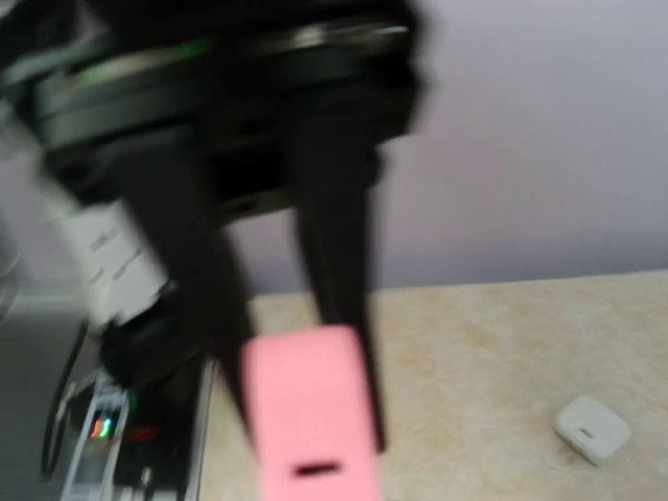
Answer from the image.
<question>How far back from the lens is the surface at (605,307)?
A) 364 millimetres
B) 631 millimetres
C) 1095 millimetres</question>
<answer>B</answer>
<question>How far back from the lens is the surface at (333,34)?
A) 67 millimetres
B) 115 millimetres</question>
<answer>B</answer>
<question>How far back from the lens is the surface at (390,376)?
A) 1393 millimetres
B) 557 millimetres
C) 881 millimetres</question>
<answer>B</answer>
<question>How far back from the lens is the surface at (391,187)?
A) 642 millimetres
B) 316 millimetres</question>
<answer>A</answer>
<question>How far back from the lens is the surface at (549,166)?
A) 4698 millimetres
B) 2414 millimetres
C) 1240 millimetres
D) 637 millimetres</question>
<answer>D</answer>
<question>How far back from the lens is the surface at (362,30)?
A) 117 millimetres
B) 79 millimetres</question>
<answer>A</answer>
